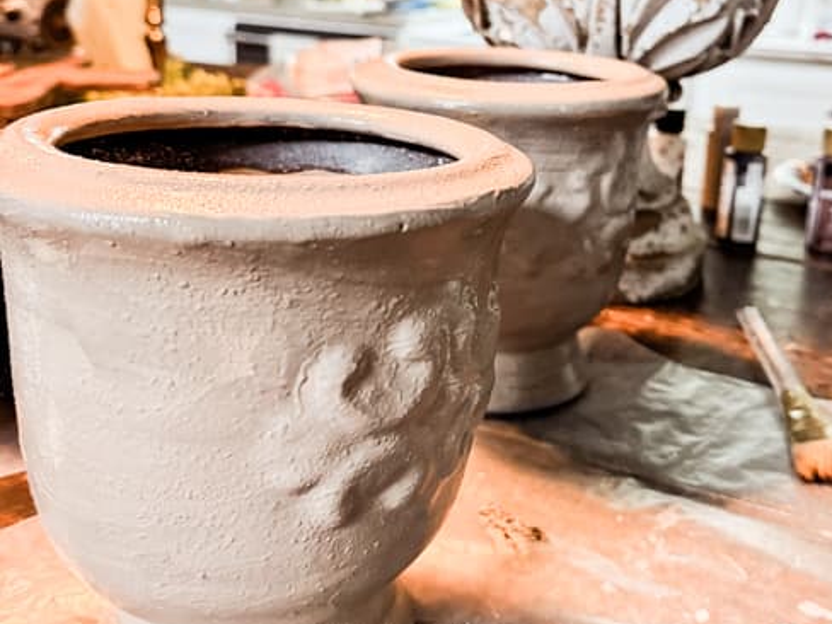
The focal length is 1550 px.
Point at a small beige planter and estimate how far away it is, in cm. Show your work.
Position in the image: (565, 191)
Endpoints: (517, 52), (578, 392)
Apparent span = √((578 - 517)² + (392 - 52)²) = 345 px
Actual span ≈ 22.2 cm
Distance = focal length · actual span / apparent span = 1550 · 22.2 / 345 = 99.7 cm
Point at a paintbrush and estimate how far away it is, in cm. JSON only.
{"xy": [798, 408], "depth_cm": 104.4}
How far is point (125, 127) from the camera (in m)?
0.840
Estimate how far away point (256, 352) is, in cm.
73.2
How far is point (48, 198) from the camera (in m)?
0.714
